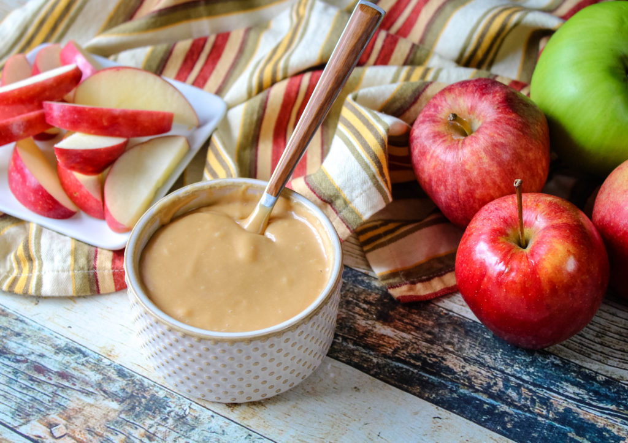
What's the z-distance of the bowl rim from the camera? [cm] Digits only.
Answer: 35.0
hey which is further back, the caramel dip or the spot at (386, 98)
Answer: spot at (386, 98)
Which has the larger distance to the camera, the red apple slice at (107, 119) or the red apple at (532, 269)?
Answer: red apple slice
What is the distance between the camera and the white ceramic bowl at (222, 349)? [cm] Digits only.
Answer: 35.4
